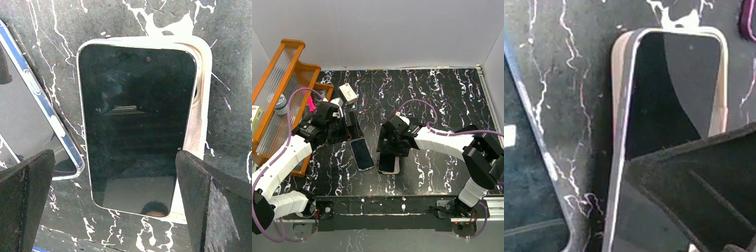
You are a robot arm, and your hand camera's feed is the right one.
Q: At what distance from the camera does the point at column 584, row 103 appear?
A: It's about 12.2 in away.
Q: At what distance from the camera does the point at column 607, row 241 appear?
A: It's about 12.5 in away.
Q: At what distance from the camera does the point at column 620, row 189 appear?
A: It's about 12.6 in away.
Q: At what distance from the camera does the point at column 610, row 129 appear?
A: It's about 12.7 in away.
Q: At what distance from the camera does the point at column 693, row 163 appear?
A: It's about 9.6 in away.
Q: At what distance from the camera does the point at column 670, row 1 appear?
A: It's about 13.0 in away.
